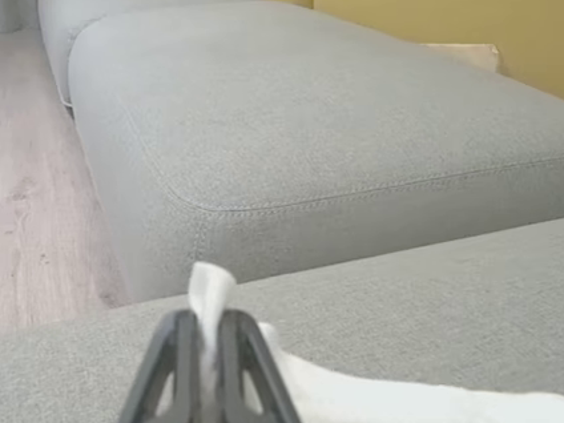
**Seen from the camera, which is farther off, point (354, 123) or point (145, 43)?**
Point (145, 43)

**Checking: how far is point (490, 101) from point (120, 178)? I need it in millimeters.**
456 millimeters

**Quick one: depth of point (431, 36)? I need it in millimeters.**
1210 millimeters

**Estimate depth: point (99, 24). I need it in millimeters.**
1404 millimeters

